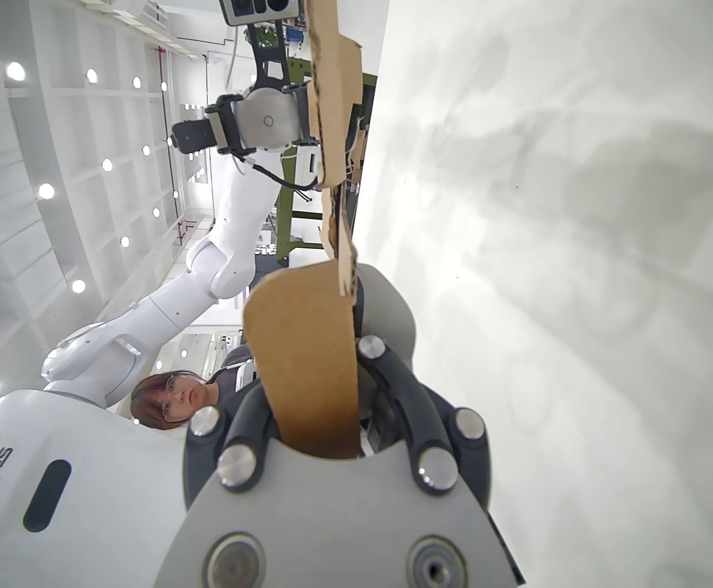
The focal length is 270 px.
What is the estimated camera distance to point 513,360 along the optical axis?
0.239 meters

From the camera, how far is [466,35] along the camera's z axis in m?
0.286

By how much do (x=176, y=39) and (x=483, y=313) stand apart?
27.069ft

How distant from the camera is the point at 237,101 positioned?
0.224 m

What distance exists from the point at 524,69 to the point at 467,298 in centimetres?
22.6

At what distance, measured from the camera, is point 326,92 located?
0.232 feet

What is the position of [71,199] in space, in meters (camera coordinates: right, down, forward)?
(-4.375, -1.233, 3.945)

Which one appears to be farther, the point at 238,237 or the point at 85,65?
the point at 85,65

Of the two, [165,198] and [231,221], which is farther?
[165,198]

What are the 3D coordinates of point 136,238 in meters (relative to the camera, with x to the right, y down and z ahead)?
(-4.451, -0.836, 5.490)

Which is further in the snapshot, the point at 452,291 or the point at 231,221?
the point at 231,221

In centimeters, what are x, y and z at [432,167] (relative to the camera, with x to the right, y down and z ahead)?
(11.9, -15.2, 36.1)

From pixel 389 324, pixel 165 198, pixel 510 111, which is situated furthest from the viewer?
pixel 165 198

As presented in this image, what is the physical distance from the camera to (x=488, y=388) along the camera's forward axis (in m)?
0.268

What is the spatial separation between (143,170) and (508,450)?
7518mm

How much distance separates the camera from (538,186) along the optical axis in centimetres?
21.4

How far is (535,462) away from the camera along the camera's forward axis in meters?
0.213

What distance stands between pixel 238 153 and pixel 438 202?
248mm

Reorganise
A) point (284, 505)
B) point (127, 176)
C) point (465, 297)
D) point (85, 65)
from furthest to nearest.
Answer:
1. point (127, 176)
2. point (85, 65)
3. point (465, 297)
4. point (284, 505)

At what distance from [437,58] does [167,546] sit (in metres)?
0.679

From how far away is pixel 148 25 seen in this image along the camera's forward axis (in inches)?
178.76

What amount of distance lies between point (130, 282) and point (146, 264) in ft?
1.838

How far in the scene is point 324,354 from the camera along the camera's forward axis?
0.244 ft
